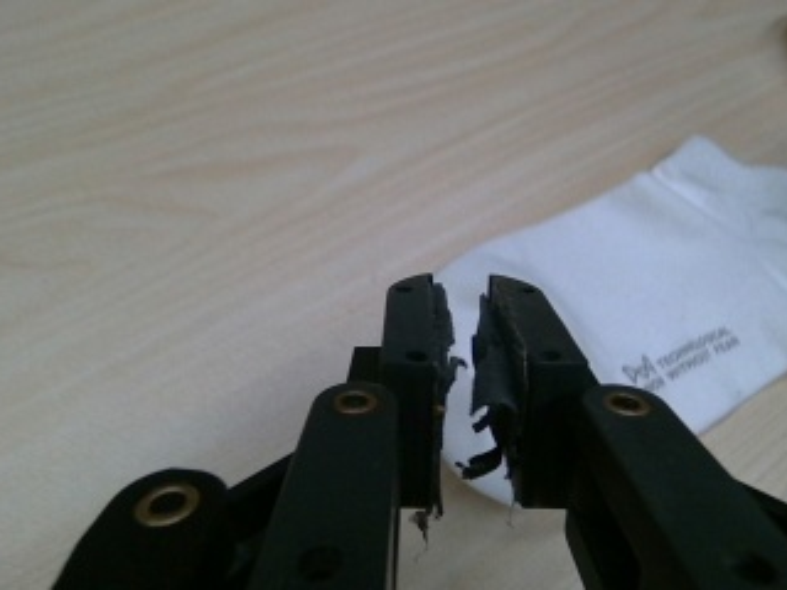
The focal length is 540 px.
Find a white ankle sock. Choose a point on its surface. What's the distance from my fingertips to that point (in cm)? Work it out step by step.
Where the fingertips would meet: at (461, 330), depth ≈ 11.4 cm
White ankle sock: at (682, 283), depth ≈ 18.0 cm
Ahead = object depth - fingertip depth = 18.0 - 11.4 = 6.6 cm
Right of the fingertips ≈ 8.1 cm
Down from the fingertips ≈ -1.1 cm
Straight-line distance = √(ahead² + right² + down²) = √(6.6² + 8.1² + (-1.1)²) = 10.5 cm
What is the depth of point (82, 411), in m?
0.137
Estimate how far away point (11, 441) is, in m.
0.132
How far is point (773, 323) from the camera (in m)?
0.176
